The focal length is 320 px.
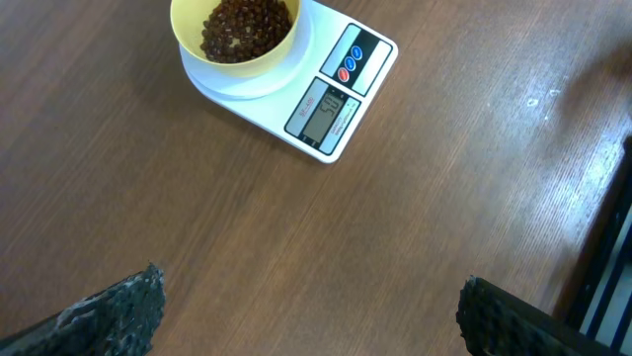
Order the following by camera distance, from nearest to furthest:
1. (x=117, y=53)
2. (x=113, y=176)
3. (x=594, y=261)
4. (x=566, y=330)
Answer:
(x=566, y=330), (x=594, y=261), (x=113, y=176), (x=117, y=53)

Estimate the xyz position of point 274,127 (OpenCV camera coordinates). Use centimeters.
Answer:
(-4.3, -5.2, 32.6)

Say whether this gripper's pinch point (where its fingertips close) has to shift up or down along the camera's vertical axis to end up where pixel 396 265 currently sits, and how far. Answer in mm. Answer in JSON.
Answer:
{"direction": "down", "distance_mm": 51}

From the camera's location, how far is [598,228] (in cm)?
31.0

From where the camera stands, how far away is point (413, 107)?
0.35 metres

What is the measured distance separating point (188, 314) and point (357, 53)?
31.9 cm

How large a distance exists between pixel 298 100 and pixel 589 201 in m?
0.31

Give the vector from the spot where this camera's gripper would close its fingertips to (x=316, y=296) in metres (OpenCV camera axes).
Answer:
(0.001, 0.081, 0.217)

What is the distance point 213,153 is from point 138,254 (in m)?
0.13

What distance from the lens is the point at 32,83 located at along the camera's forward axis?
0.38m

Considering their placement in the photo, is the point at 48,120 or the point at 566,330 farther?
the point at 48,120

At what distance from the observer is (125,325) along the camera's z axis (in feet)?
0.25

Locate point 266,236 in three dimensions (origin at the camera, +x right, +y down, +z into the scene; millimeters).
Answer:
(-51, 59, 327)

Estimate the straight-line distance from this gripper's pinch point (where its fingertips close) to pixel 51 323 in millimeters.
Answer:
61

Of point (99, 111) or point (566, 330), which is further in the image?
point (99, 111)

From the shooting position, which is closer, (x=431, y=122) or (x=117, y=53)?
(x=431, y=122)

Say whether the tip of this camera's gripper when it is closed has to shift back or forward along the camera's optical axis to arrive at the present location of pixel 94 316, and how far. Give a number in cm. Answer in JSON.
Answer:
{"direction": "back", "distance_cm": 2.8}

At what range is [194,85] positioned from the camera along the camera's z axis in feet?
1.21

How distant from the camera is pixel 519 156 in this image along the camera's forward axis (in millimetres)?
329

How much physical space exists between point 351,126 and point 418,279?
0.17 meters

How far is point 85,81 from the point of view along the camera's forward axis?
1.243 ft

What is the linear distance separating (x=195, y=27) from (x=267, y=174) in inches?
6.43

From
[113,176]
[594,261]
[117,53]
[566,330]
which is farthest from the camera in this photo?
[117,53]

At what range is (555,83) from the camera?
0.34 meters

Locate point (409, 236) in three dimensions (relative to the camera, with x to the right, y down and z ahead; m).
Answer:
(0.092, 0.058, 0.319)

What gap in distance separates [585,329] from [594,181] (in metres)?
0.14

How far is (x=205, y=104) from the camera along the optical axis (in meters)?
0.36
